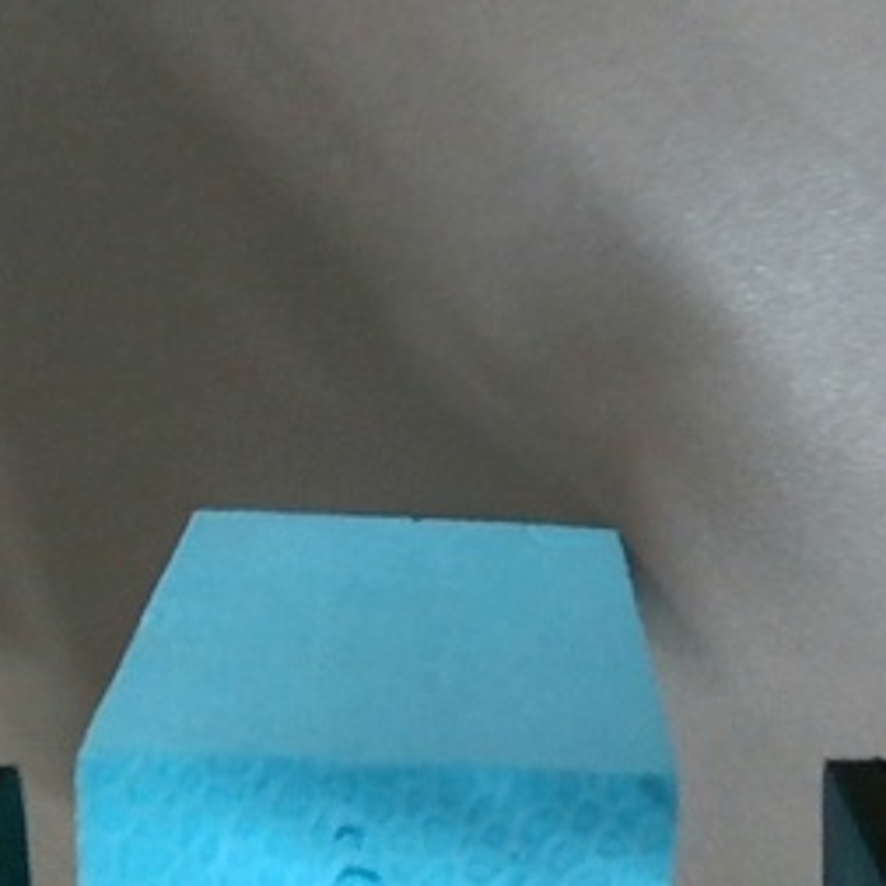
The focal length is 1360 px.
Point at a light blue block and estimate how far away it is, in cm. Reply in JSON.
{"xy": [379, 789], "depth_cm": 12.5}
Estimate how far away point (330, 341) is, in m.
0.181
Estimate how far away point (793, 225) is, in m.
0.180
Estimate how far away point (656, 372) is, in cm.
18.4
